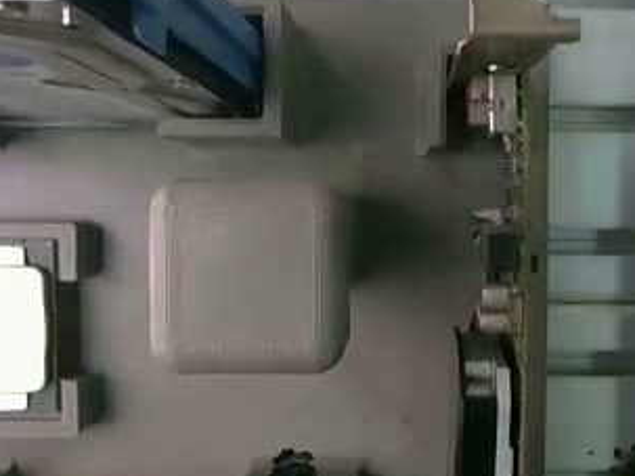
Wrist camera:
Q: Check: the gpu at pixel (x=485, y=435) nearer than 5 inches to camera?
[1] Yes
[2] No
A: [2] No
Q: Is point (x=619, y=265) further away from the camera than point (x=323, y=252)?
[1] No
[2] Yes
A: [2] Yes
Q: Give me the depth of point (x=497, y=384).
[1] 19 inches
[2] 12 inches
[3] 7 inches
A: [3] 7 inches
Q: Point (x=36, y=351) closer than 6.9 inches to the lens?
[1] Yes
[2] No
A: [2] No
Q: Camera-wise, point (x=137, y=447) or point (x=214, y=210), which is closer?
[1] point (x=214, y=210)
[2] point (x=137, y=447)
A: [1] point (x=214, y=210)
Q: What is the depth value of point (x=384, y=258)?
[1] 6 inches
[2] 10 inches
A: [2] 10 inches
Q: Length of the straight line joining the gpu at pixel (x=485, y=435) and point (x=36, y=351)?
[1] 3 inches
[2] 11 inches
[3] 6 inches
A: [3] 6 inches
Q: how far between point (x=323, y=252) and point (x=619, y=265)
[1] 20 inches
[2] 35 inches
[3] 7 inches
[4] 11 inches
A: [3] 7 inches
